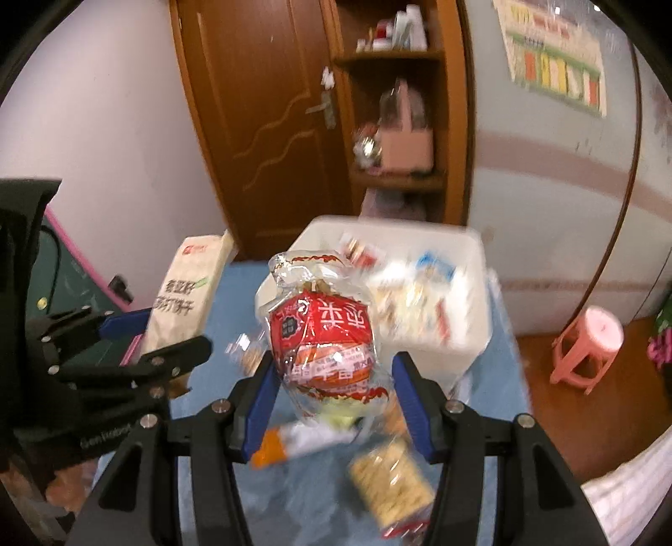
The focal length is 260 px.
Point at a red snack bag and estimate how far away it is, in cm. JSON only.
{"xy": [318, 325], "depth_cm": 10.6}
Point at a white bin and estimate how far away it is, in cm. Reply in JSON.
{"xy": [402, 240], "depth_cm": 46.0}
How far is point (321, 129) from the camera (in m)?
1.118
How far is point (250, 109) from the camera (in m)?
1.063
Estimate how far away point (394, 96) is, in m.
0.612
